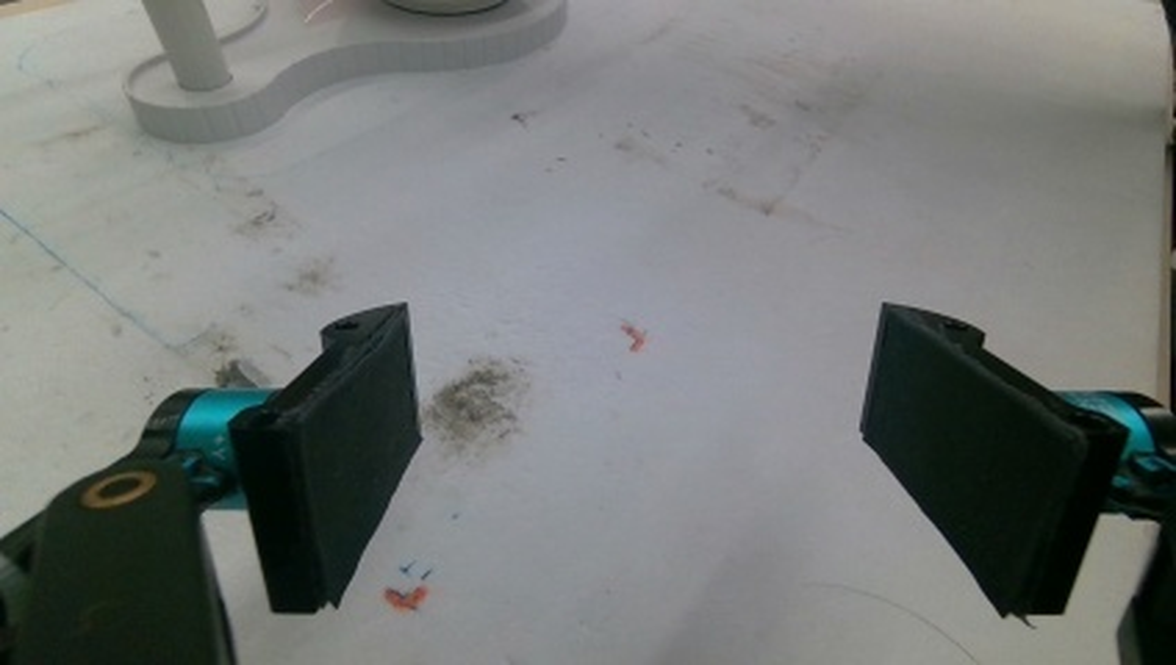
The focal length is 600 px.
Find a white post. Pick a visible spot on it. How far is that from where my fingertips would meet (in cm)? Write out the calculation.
Where the fingertips would meet: at (639, 372), depth ≈ 11.4 cm
White post: at (189, 62), depth ≈ 23.9 cm
Forward = object depth − fingertip depth = 23.9 − 11.4 = 12.5 cm
Right of the fingertips ≈ -16.9 cm
Down from the fingertips ≈ -11.6 cm
Distance = √(forward² + right² + down²) = √(12.5² + (-16.9)² + (-11.6)²) = 24.0 cm
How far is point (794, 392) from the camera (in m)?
0.183
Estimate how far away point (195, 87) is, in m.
0.245
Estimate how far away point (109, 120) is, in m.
0.247
